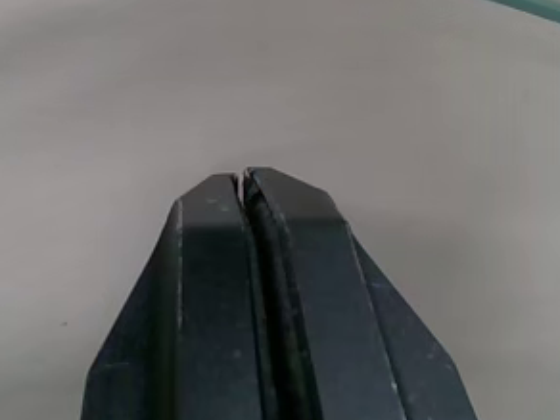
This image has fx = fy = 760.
farthest of the surface at x=269, y=317 and the surface at x=94, y=27:
the surface at x=94, y=27
the surface at x=94, y=27–the surface at x=438, y=363 distance:
8 cm
depth to the surface at x=110, y=117:
12 cm
3D distance between the surface at x=14, y=102 and the surface at x=269, y=317:
6 cm
estimated depth of the surface at x=14, y=102:
11 cm
lens-to-surface at x=438, y=363 distance:
7 cm
